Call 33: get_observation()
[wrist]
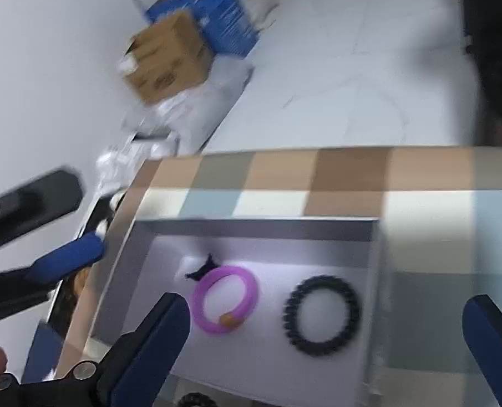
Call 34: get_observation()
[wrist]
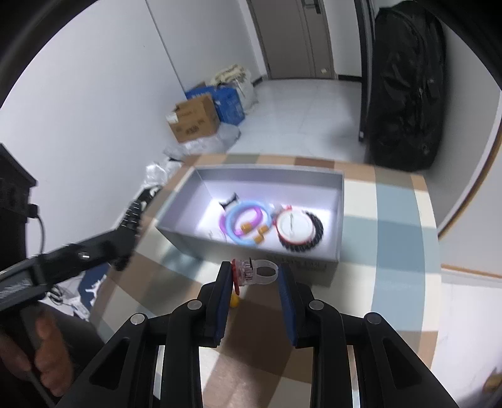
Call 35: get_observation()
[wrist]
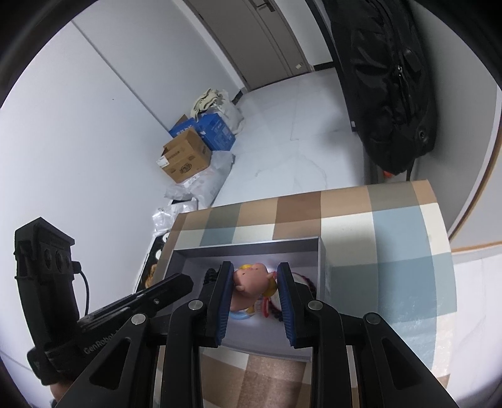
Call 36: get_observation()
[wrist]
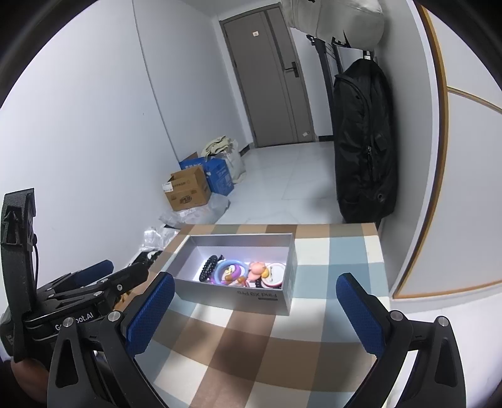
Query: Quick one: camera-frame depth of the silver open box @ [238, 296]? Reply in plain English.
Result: The depth is 226 millimetres.
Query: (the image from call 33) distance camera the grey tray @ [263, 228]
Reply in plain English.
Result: Maybe 203 millimetres.
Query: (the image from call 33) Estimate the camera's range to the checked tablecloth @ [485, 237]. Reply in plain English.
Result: 179 millimetres from the camera.
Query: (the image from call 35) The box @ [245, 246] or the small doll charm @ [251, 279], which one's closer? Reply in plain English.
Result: The small doll charm, by the look of it.
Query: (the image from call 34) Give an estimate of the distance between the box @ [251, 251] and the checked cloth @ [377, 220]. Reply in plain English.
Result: I get 158 millimetres.
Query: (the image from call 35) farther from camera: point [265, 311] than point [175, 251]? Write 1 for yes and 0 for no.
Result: 0
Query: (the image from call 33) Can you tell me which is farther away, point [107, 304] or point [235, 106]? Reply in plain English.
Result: Point [235, 106].
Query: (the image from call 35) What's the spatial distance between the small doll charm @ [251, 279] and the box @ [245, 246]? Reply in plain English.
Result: Roughly 78 millimetres in a straight line.
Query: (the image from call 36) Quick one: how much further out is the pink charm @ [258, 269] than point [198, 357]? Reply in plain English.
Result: The pink charm @ [258, 269] sits 77 millimetres further back.
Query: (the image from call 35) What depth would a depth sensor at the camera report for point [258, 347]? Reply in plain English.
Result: Depth: 171 millimetres.
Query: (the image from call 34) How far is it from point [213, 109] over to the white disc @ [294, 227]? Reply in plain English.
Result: Roughly 1111 millimetres.
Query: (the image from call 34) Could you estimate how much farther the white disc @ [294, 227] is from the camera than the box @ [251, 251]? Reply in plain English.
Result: Something like 53 millimetres.
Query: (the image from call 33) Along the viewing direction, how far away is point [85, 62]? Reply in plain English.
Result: It's 1018 millimetres away.
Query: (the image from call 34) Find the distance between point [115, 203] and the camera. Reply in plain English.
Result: It's about 863 millimetres away.
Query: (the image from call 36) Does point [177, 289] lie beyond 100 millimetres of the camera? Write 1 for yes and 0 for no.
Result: 1
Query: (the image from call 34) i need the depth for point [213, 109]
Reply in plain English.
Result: 1037 millimetres, roughly.
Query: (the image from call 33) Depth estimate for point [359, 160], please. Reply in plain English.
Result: I'd say 263 millimetres.
